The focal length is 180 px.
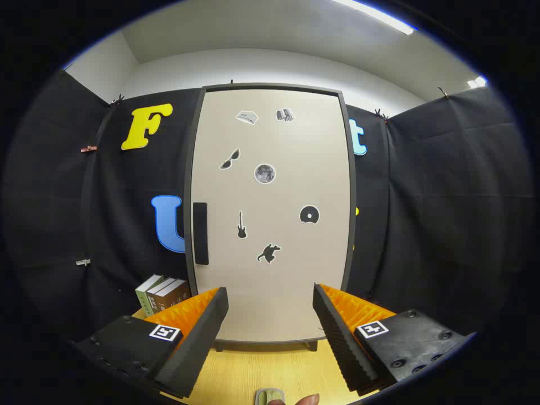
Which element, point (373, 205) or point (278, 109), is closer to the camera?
point (278, 109)

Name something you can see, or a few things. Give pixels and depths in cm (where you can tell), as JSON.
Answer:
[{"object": "cabinet door", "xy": [293, 269], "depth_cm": 36.1}, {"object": "wooden table", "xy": [265, 374]}, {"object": "person", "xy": [308, 400]}]

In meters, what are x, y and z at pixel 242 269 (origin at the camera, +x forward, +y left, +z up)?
(0.352, 0.057, -0.158)

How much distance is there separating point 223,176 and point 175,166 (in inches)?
25.26

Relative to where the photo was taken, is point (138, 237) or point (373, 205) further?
point (373, 205)

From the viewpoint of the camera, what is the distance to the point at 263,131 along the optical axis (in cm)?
37.5

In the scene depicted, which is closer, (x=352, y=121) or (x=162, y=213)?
(x=162, y=213)

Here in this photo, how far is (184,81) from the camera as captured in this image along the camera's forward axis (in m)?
0.943

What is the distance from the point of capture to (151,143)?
82.3 cm

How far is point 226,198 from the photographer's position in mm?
365

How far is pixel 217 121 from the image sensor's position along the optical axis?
369mm

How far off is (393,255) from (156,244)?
4.845 ft

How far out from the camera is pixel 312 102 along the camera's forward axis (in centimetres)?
38.5

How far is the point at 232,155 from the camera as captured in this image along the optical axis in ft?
1.219

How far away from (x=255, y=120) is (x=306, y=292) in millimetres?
455

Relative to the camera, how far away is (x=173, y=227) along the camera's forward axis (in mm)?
810

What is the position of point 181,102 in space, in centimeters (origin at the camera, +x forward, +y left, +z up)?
(86.4, 53.2, 69.9)

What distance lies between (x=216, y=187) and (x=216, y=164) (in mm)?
56
